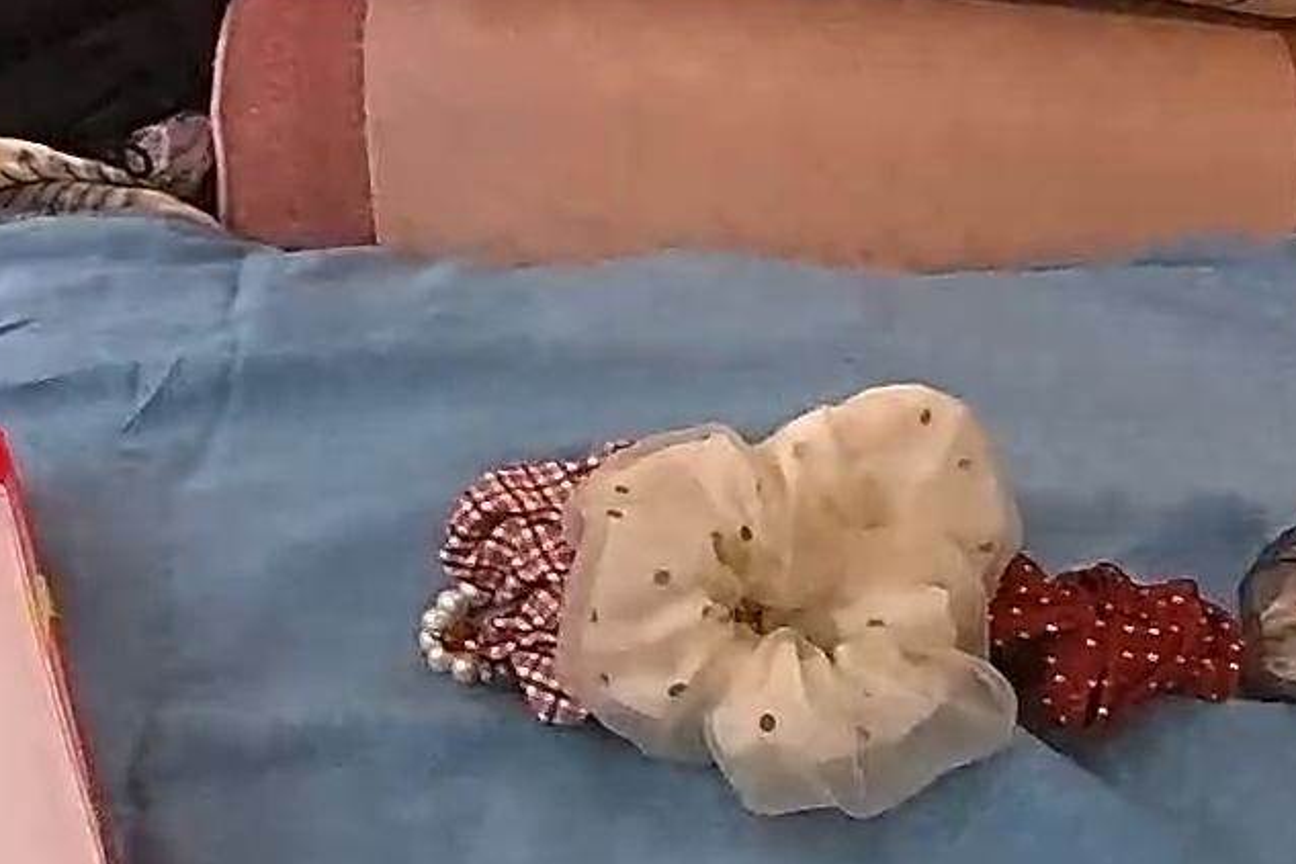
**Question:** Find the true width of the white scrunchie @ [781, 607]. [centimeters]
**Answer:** 11.5

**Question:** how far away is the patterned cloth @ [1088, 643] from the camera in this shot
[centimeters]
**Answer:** 34.3

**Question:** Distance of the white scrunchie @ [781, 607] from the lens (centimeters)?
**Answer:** 33.4

